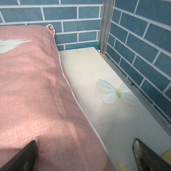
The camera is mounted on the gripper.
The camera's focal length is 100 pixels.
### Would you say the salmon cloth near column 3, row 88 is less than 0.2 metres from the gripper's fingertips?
Yes

